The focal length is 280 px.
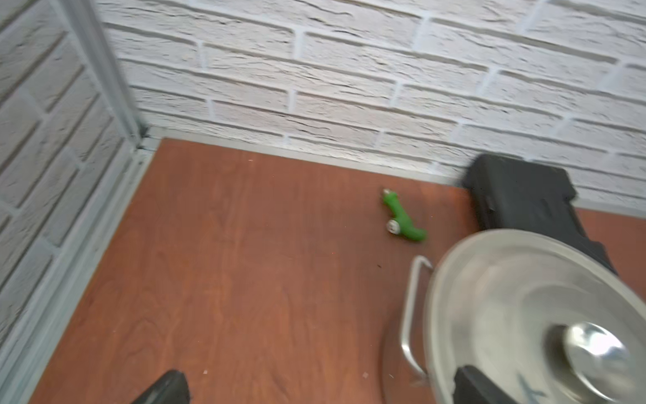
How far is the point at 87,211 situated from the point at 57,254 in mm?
73

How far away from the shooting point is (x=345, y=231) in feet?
1.59

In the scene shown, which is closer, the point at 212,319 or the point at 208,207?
the point at 212,319

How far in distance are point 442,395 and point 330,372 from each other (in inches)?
7.34

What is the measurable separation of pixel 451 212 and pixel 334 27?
0.37m

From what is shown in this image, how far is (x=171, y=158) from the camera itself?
1.653ft

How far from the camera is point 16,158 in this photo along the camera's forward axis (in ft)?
1.12

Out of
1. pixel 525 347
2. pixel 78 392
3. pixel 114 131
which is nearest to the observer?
pixel 525 347

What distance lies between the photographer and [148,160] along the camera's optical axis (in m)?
0.51

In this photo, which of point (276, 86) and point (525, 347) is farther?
point (276, 86)

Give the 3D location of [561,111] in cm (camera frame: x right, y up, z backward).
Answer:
(39.5, 13.8, -47.1)

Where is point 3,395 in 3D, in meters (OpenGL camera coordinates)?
(-0.364, -0.205, -0.308)

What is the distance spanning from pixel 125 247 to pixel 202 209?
0.12m

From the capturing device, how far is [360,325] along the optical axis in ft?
1.30

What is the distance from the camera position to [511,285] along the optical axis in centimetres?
26.7

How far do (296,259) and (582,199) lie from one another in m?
0.62

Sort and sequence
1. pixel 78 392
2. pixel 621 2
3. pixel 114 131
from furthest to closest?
pixel 114 131 → pixel 621 2 → pixel 78 392

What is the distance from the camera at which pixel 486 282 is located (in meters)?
0.27

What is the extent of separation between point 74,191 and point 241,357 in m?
0.36

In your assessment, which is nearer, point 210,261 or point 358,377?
point 358,377

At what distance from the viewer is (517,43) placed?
40.6 cm

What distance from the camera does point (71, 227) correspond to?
0.43 meters

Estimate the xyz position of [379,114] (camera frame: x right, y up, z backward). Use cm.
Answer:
(10.0, 14.3, -50.7)
